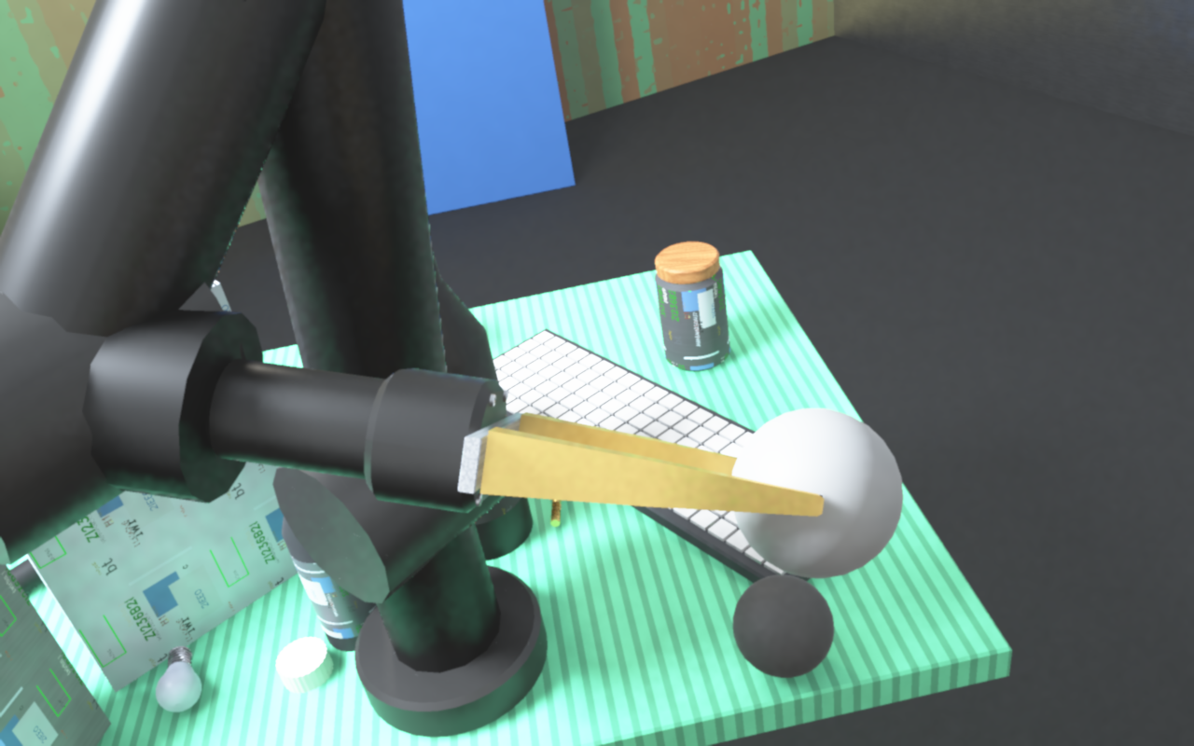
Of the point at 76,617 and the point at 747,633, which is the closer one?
the point at 747,633

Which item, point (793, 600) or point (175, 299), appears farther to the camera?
point (793, 600)

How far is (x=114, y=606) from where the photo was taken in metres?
0.728

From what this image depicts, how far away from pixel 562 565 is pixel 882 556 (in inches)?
9.66

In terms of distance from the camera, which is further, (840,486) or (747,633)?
(747,633)

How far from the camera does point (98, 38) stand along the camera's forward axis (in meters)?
0.369

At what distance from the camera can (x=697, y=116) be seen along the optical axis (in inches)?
138.71

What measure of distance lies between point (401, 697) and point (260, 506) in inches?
8.34

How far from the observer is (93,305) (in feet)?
1.235

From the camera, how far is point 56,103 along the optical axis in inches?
15.09

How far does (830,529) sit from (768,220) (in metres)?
2.484

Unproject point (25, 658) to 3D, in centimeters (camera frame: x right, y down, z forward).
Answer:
(-37.2, 18.6, 65.2)

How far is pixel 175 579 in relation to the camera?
75.6 centimetres

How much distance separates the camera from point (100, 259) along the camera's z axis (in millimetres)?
373

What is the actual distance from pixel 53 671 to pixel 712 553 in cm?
46.9

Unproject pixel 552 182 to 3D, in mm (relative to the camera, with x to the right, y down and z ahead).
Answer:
(-139, -600, 3153)

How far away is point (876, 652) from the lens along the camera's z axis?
68.0cm
